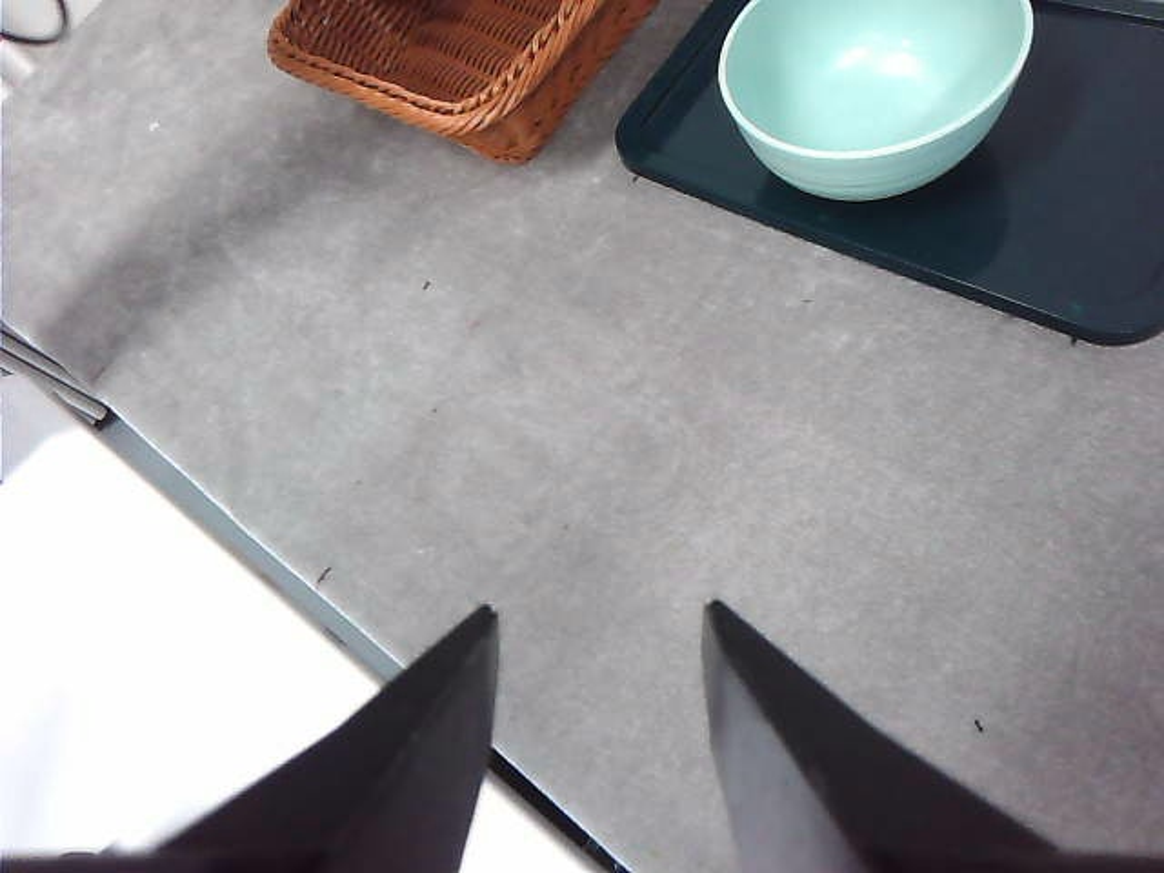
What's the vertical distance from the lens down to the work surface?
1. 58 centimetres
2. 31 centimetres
2. 31 centimetres
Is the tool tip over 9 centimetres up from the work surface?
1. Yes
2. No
1. Yes
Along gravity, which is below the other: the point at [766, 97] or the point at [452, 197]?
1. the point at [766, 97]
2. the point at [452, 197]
2. the point at [452, 197]
